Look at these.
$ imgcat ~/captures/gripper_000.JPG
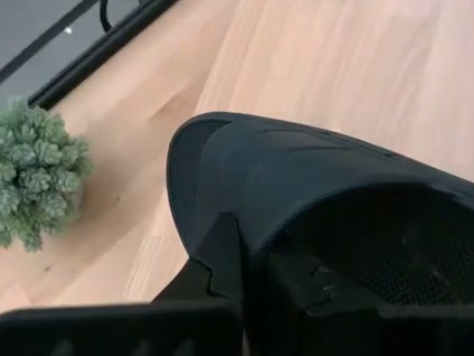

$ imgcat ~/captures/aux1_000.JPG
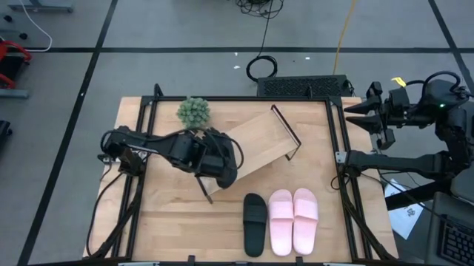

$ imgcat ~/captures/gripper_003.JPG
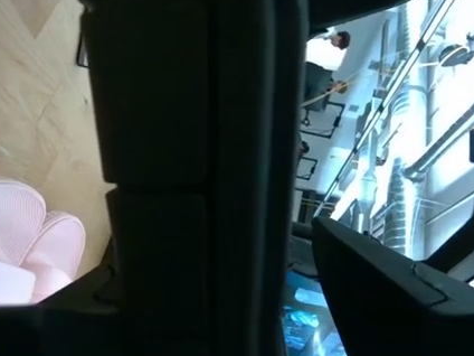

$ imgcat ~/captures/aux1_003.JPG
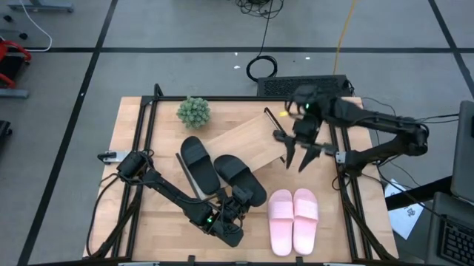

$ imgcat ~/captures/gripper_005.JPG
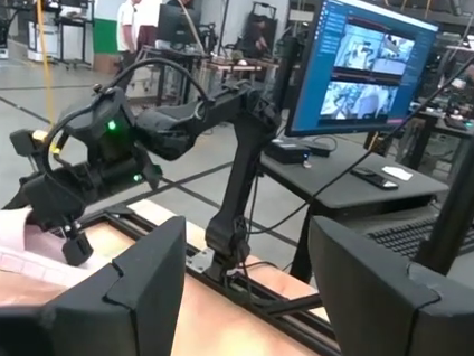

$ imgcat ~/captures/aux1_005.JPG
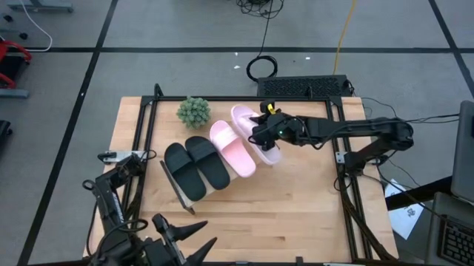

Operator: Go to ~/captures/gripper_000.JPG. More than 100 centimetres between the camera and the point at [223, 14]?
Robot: no
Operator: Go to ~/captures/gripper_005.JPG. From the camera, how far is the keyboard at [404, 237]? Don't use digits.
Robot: ninety-seven centimetres
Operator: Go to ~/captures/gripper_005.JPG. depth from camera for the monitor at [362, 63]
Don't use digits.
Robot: one hundred fourteen centimetres
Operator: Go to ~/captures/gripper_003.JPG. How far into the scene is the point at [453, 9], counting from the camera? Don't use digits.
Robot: three hundred eighty centimetres
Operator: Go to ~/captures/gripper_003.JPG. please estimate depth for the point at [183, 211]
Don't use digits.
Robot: five centimetres
